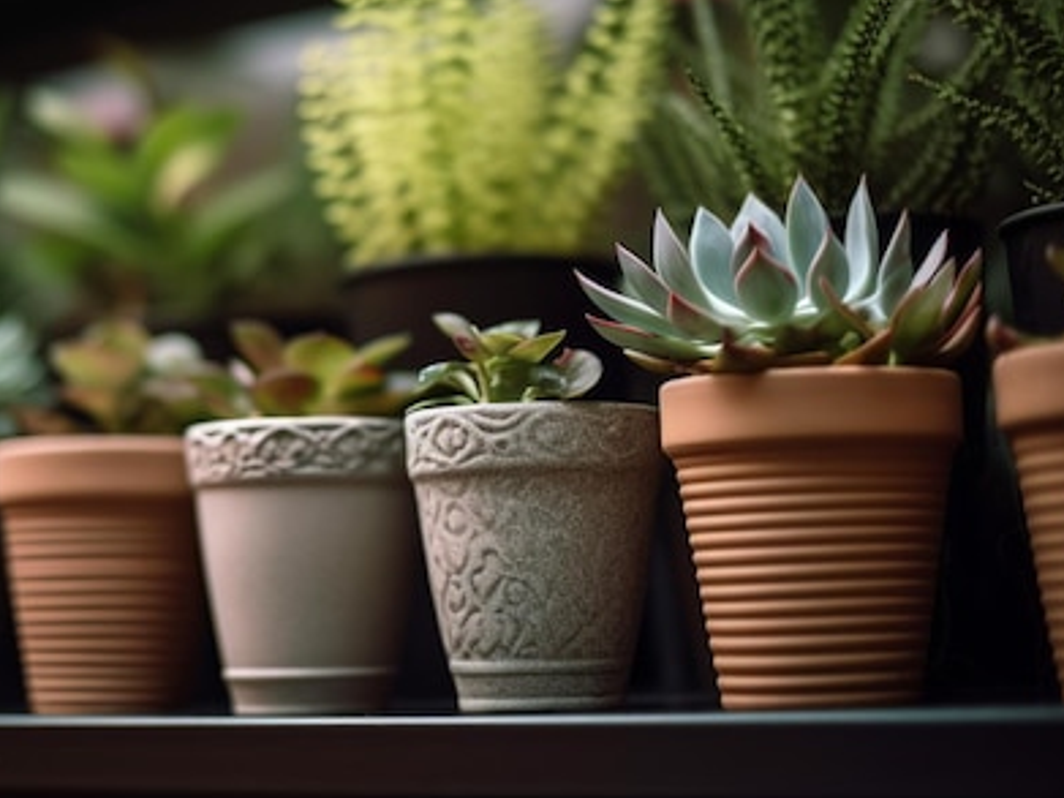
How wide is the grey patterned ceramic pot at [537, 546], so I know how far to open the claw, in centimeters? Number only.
6.4
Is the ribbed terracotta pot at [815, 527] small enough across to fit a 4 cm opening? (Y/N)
N
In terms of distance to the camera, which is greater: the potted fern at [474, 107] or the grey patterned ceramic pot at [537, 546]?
potted fern
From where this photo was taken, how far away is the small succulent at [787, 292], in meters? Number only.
0.672
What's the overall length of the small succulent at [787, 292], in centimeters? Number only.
10.6
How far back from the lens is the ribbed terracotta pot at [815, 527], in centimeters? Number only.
66.4
